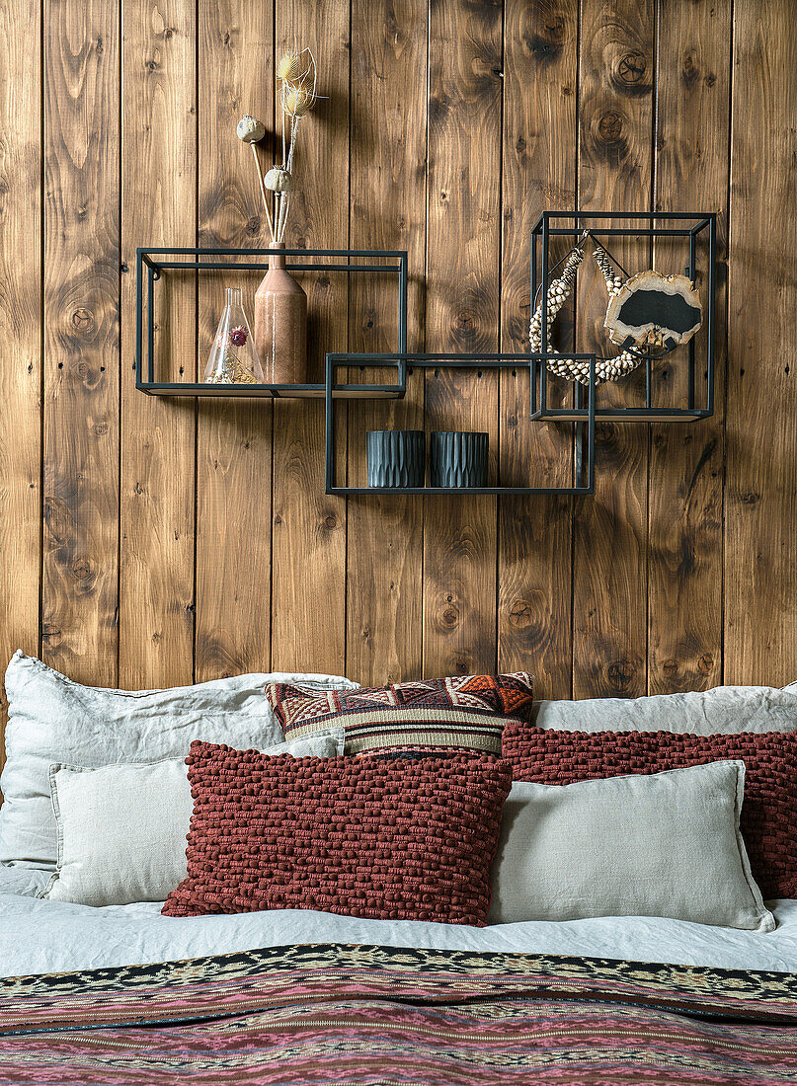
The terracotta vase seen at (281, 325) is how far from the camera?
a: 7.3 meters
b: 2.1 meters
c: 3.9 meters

b

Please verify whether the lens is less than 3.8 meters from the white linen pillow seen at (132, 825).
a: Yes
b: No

a

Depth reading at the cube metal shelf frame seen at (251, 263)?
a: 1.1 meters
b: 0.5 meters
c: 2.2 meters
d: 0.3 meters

c

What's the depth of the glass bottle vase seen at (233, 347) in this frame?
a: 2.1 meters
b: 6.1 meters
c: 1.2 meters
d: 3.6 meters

a

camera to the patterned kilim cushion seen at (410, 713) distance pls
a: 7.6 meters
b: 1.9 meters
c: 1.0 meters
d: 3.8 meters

b

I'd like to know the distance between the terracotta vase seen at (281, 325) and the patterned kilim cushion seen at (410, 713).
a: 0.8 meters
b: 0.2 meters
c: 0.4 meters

a

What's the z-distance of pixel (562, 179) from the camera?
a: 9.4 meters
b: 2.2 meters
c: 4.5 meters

b

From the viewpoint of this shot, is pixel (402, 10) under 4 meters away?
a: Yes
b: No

a

